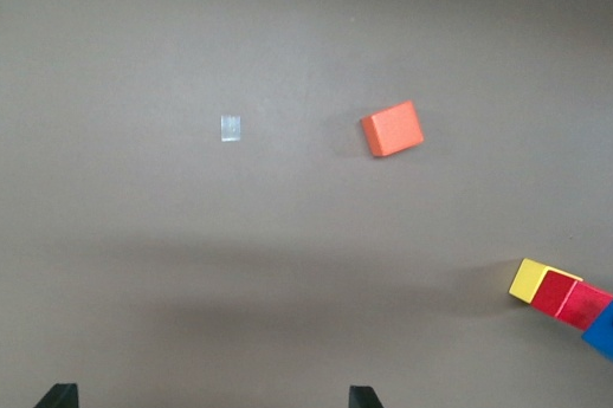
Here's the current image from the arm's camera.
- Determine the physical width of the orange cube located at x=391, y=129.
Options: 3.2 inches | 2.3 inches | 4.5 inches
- 2.3 inches
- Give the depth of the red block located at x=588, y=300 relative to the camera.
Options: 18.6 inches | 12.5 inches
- 18.6 inches
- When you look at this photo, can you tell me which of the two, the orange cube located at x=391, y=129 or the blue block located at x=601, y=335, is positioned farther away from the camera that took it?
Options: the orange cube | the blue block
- the orange cube
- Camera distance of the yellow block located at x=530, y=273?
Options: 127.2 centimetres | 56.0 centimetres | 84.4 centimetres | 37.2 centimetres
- 56.0 centimetres
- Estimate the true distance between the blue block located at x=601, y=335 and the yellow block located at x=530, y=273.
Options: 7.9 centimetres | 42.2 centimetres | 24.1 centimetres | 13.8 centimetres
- 13.8 centimetres
